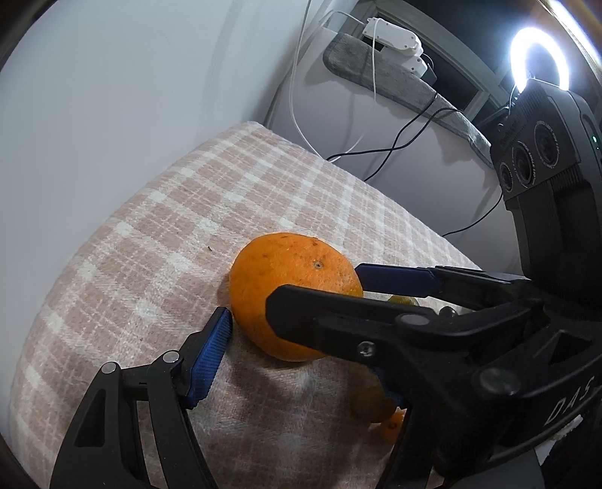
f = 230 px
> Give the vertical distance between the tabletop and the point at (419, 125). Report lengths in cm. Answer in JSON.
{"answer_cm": 11.3}
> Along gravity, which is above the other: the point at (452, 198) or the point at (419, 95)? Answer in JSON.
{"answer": "point at (419, 95)"}
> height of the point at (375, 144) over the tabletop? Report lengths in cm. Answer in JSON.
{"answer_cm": 2.5}
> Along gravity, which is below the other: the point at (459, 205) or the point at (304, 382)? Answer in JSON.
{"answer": "point at (304, 382)"}
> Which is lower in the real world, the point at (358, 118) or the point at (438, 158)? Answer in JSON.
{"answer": "point at (358, 118)"}
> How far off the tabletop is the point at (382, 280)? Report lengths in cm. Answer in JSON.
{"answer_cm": 3.5}
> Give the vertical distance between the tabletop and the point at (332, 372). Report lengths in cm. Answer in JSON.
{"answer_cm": 0.0}
